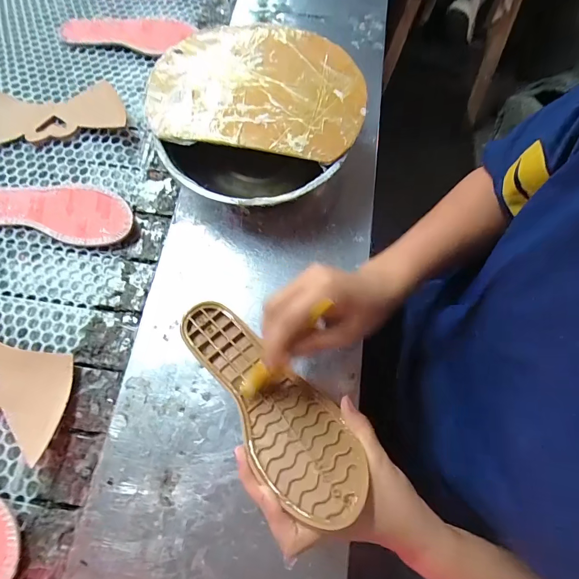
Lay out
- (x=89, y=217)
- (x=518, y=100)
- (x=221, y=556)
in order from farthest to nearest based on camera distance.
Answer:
(x=518, y=100), (x=89, y=217), (x=221, y=556)

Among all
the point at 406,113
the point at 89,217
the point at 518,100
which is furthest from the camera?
the point at 406,113

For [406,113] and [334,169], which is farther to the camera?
[406,113]

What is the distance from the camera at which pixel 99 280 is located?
1.394ft

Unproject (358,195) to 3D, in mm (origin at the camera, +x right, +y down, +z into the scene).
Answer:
(124, -169, 644)

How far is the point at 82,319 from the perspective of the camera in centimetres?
40.6

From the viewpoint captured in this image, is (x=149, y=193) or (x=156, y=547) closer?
(x=156, y=547)

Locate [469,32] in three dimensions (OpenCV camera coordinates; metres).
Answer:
(0.643, -0.918, 1.280)

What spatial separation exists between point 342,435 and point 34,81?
647mm

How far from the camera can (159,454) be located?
0.336 meters

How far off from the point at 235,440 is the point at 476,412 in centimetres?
21.4

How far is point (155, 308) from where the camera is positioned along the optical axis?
1.267ft

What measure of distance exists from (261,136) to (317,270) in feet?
0.615

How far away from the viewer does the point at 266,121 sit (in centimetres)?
39.0

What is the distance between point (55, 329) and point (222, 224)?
0.221m

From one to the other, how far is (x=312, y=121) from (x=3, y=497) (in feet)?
1.592

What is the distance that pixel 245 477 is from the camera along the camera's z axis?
28.6 centimetres

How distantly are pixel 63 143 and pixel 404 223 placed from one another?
1.887 meters

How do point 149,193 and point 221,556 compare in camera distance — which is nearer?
point 221,556

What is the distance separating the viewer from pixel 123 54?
0.551 m

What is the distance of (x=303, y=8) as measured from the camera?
1.866ft

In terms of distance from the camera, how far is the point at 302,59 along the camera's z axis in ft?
1.387

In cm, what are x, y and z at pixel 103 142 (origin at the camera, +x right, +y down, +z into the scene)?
(-25.2, -19.8, 48.5)
